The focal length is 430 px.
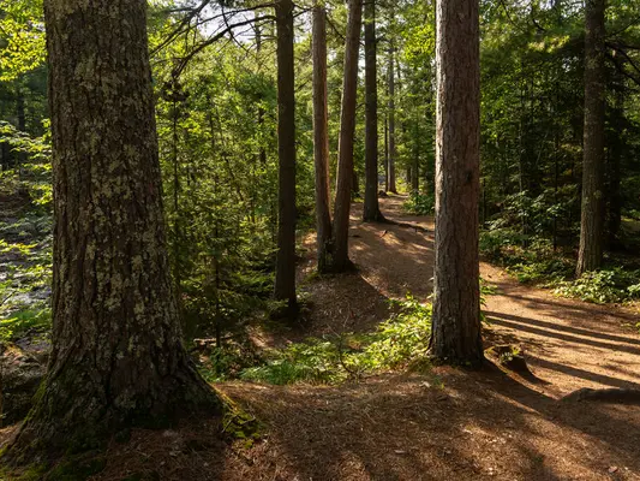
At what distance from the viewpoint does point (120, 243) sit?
103 inches

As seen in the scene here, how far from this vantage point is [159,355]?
8.95 feet

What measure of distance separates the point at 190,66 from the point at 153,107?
20.3ft

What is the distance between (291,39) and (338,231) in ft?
16.4

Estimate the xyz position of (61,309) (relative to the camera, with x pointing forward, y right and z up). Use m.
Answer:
(2.66, -1.59, -0.42)

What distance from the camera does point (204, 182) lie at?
22.8 feet

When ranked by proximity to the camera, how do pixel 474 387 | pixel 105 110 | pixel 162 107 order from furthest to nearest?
pixel 162 107
pixel 474 387
pixel 105 110

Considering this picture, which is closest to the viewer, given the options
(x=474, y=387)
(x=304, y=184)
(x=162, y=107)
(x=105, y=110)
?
(x=105, y=110)

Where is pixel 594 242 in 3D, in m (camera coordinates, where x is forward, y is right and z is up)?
(10.10, 6.54, -0.04)

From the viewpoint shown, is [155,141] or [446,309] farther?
[446,309]

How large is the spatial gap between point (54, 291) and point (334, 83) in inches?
839

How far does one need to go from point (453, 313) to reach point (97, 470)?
3.74 metres

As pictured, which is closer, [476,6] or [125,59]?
[125,59]

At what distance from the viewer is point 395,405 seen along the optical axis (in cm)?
384

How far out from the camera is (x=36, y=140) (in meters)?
7.19

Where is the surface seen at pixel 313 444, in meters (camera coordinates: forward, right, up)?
(2.98, -0.04, -1.41)

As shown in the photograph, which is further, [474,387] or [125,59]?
[474,387]

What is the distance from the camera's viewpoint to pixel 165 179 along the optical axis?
6620mm

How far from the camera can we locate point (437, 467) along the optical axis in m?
2.98

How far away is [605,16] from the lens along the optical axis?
10.7 m

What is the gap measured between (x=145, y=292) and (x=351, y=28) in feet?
33.8

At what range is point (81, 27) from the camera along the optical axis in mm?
2550

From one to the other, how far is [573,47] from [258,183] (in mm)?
9615
